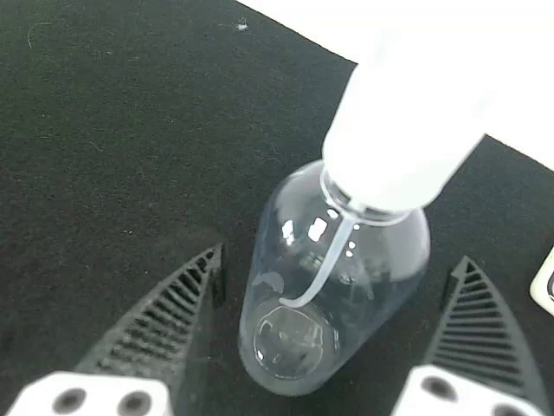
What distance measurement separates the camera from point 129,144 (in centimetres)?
20.8

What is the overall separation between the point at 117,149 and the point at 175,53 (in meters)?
0.093

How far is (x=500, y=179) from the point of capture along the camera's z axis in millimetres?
237

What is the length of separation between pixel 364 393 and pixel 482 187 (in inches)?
5.67

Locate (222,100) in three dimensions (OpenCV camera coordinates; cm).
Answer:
(-3.0, -6.2, 23.9)

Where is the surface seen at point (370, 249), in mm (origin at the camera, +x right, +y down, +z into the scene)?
(22, 11, 90)

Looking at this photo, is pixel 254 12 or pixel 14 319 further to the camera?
pixel 254 12

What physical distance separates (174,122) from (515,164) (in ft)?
0.690

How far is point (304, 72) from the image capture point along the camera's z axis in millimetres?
268

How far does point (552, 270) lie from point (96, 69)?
0.278 metres

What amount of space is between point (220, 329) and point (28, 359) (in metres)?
0.068

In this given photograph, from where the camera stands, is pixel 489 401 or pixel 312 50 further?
pixel 312 50

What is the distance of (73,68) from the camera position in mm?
238

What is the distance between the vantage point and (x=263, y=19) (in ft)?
0.981

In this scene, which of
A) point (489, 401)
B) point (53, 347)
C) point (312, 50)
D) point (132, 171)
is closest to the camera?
point (489, 401)

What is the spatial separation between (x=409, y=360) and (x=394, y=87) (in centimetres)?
13.3

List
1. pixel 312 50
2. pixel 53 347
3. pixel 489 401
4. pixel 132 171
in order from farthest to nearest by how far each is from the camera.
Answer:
1. pixel 312 50
2. pixel 132 171
3. pixel 53 347
4. pixel 489 401

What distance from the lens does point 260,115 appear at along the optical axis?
236 millimetres

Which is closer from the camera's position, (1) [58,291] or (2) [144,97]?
(1) [58,291]

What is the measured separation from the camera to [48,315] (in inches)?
5.81

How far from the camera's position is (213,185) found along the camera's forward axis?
0.199 metres

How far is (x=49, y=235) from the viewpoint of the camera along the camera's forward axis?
6.59 inches

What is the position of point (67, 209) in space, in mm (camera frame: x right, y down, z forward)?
(-91, 3, 177)
